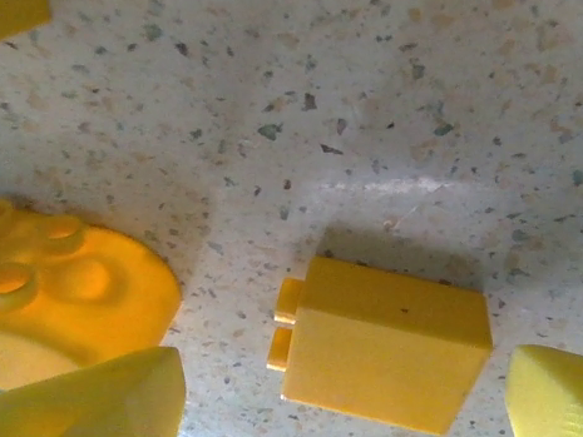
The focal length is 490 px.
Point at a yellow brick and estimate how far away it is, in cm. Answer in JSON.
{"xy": [385, 346], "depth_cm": 9.7}
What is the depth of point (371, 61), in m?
0.083
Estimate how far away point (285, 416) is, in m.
0.140
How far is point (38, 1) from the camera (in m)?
0.083
